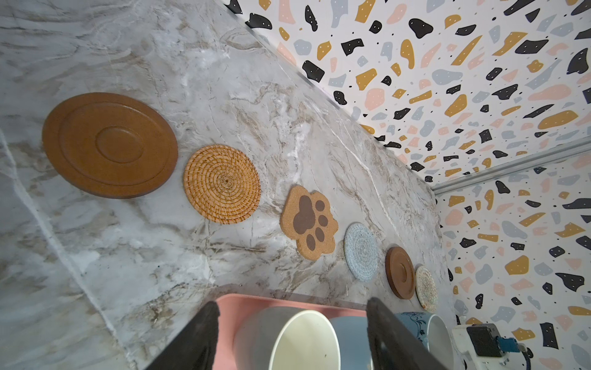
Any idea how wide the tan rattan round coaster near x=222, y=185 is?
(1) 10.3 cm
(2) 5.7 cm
1
